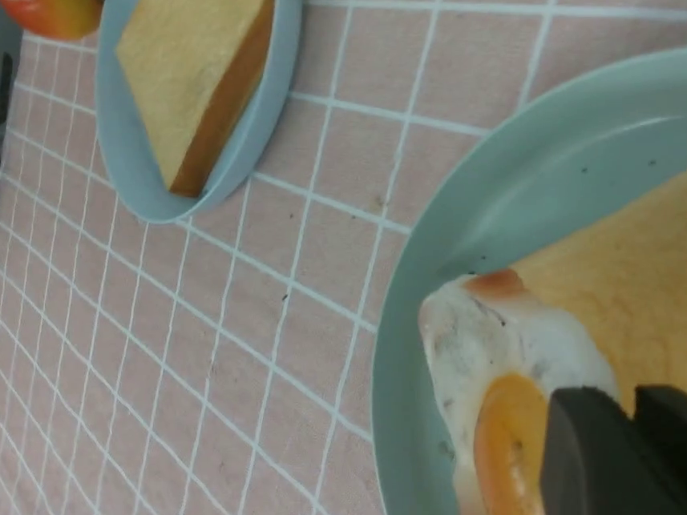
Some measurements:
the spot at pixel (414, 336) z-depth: 25.5 centimetres
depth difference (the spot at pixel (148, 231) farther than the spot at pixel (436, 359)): 26.4 centimetres
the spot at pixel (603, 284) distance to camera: 16.5 centimetres
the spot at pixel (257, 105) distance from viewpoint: 32.3 centimetres
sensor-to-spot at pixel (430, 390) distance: 25.3 centimetres
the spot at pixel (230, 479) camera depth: 35.3 centimetres
